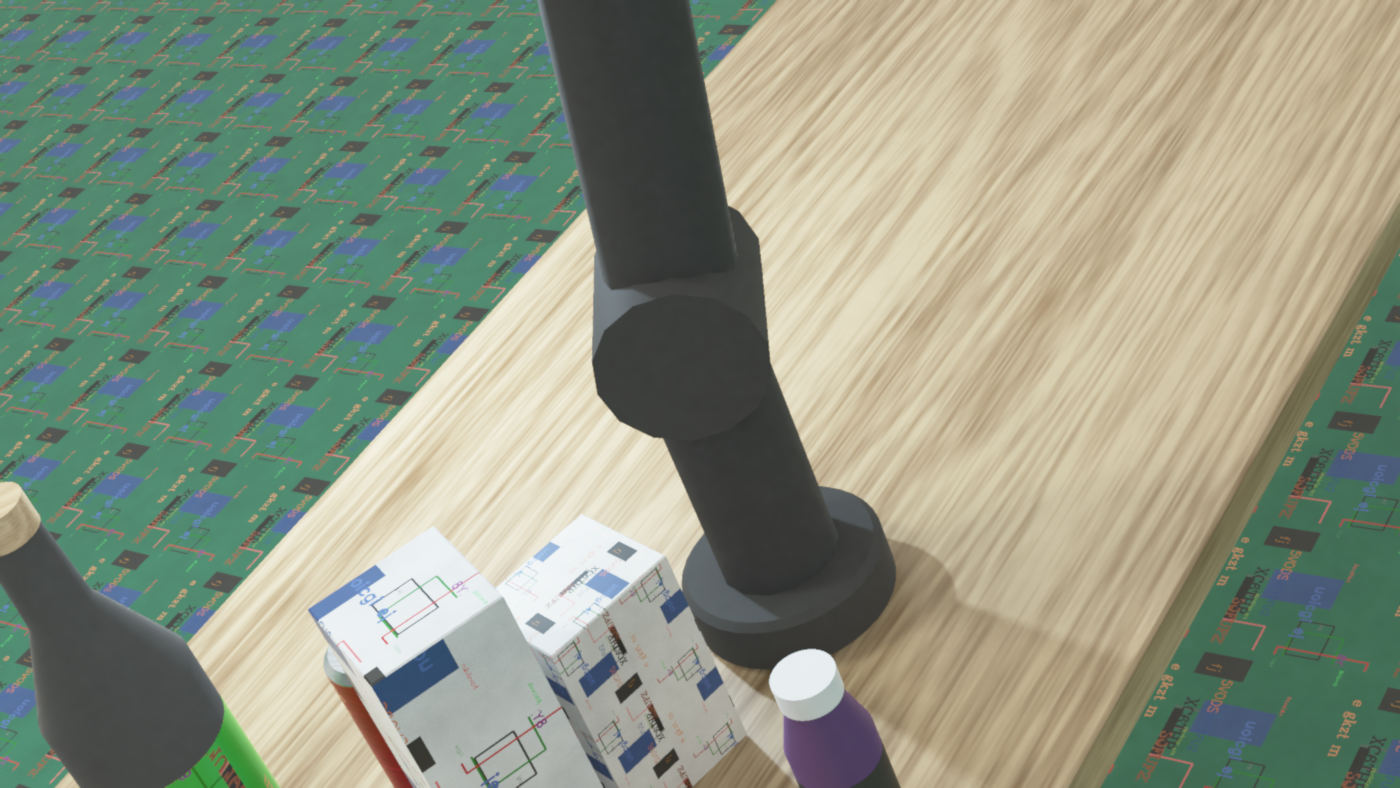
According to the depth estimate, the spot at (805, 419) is 1.320 m from the camera.
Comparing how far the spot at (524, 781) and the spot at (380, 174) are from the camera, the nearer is the spot at (524, 781).
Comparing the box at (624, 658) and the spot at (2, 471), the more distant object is the spot at (2, 471).
